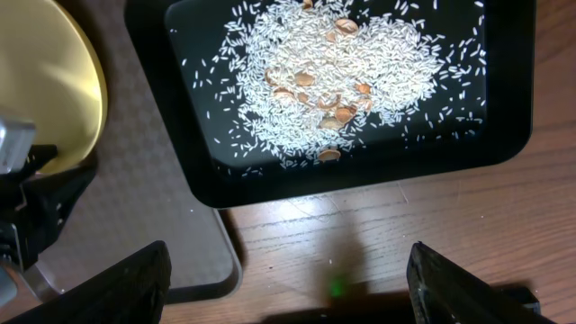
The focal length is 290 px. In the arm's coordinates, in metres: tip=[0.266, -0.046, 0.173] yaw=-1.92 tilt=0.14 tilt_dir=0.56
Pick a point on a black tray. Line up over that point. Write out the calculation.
Black tray: at (394, 158)
Spot straight below the gripper: (308, 132)
Error right in the picture ~ 0.078 m
Error up in the picture ~ -0.021 m
Picture right, in the arm's axes = (cos(yaw), sin(yaw)) = (cos(-1.92), sin(-1.92)) = (-0.342, -0.940)
Picture up, in the arm's axes = (-sin(yaw), cos(yaw)) = (0.940, -0.342)
Move = error right * picture right + error up * picture up = 0.078 * (-0.342, -0.940) + (-0.021) * (0.940, -0.342) = (-0.046, -0.066) m
Target = tip + move = (0.266, -0.046) + (-0.046, -0.066) = (0.220, -0.112) m
Length of the move = sqrt((-0.046)**2 + (-0.066)**2) = 0.080 m
Already lined up (within 0.02 m)? 0.080 >= 0.02, so no
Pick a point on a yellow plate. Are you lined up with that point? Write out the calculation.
Yellow plate: at (52, 85)
Spot straight below the gripper: (308, 132)
Error right in the picture ~ -0.253 m
Error up in the picture ~ 0.038 m
Picture right, in the arm's axes = (cos(yaw), sin(yaw)) = (cos(-1.92), sin(-1.92)) = (-0.342, -0.940)
Picture up, in the arm's axes = (-sin(yaw), cos(yaw)) = (0.940, -0.342)
Move = error right * picture right + error up * picture up = -0.253 * (-0.342, -0.940) + 0.038 * (0.940, -0.342) = (0.122, 0.225) m
Target = tip + move = (0.266, -0.046) + (0.122, 0.225) = (0.388, 0.179) m
Length of the move = sqrt(0.122**2 + 0.225**2) = 0.256 m
Lined up (within 0.02 m)? 0.256 >= 0.02, so no
